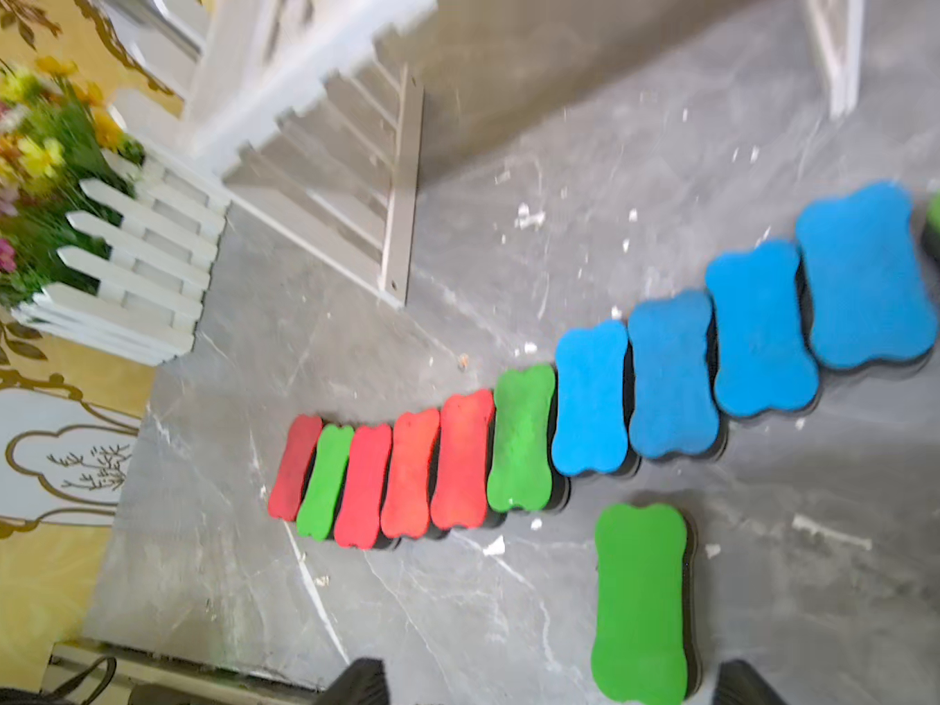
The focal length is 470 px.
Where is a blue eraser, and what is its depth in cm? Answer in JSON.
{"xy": [875, 316], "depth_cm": 17.0}
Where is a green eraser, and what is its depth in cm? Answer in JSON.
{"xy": [316, 512], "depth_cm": 29.6}
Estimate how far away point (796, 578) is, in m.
0.176
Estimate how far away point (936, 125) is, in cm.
19.1
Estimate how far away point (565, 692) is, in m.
0.207
